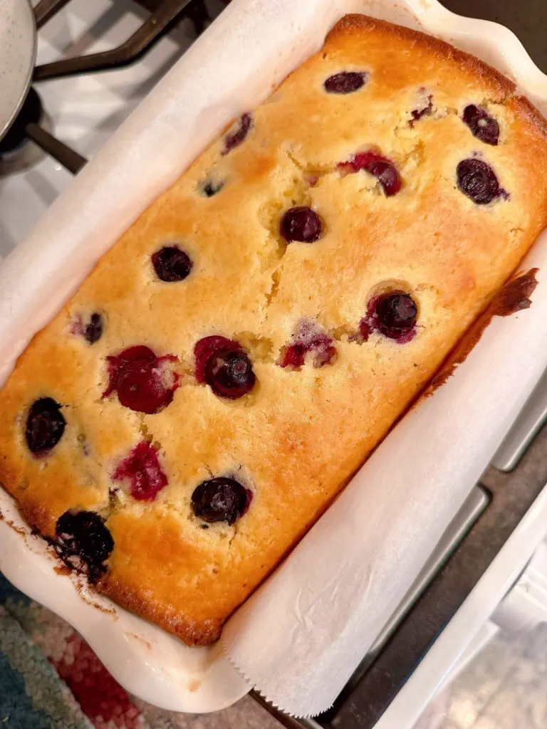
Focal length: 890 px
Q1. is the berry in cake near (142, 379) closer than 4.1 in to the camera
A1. No

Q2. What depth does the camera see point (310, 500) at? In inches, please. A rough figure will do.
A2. Approximately 9 in

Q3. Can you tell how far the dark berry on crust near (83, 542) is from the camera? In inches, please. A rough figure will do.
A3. Approximately 9 in

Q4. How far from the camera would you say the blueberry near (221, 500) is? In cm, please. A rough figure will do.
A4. Approximately 23 cm

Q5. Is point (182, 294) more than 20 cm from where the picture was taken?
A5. Yes

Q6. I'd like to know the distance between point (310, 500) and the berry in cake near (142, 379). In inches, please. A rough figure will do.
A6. Approximately 2 in

